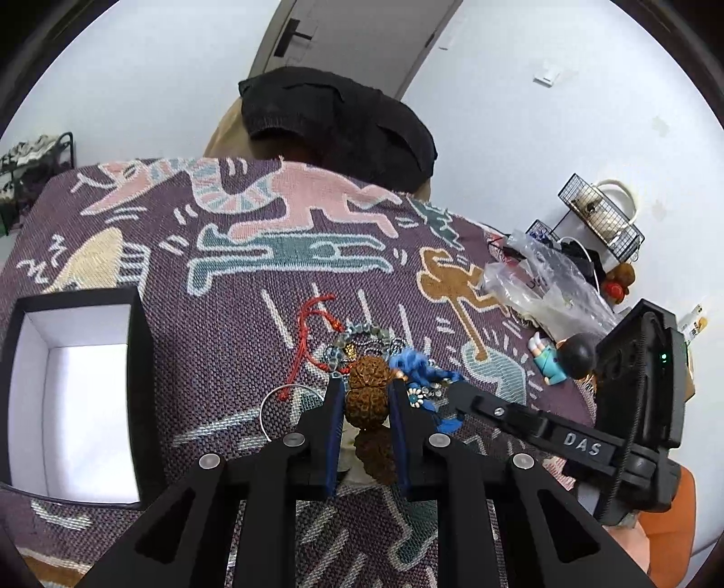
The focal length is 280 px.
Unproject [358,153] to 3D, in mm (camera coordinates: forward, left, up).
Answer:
(515, 13, 337)

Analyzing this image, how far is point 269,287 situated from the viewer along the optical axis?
0.234m

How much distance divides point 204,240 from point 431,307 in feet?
0.832

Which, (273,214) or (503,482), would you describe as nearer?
(503,482)

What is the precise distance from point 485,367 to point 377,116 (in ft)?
1.793

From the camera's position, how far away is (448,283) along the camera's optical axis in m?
0.361

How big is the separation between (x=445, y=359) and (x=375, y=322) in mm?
81

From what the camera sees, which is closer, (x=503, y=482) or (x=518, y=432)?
(x=503, y=482)

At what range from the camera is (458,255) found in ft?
1.429

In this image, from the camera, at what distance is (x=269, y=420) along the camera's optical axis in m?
0.166

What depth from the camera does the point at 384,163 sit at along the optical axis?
1.729ft

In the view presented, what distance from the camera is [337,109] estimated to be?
0.465 m

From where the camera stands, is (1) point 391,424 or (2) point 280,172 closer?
(1) point 391,424

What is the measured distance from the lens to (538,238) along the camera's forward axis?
2.195 ft

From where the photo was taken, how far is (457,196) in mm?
1091

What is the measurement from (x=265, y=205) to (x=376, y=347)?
0.708 feet

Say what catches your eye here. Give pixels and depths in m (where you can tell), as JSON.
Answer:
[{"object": "wire basket", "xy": [597, 217]}, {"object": "red cord", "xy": [308, 326]}, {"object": "small figurine", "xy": [557, 358], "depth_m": 0.320}, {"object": "crumpled plastic bag", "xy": [543, 285]}, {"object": "open black box", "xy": [143, 385], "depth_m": 0.112}, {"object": "thin silver hoop", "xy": [272, 407]}]

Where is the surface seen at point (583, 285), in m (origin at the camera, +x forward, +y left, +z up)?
(0.372, -0.381, 0.051)
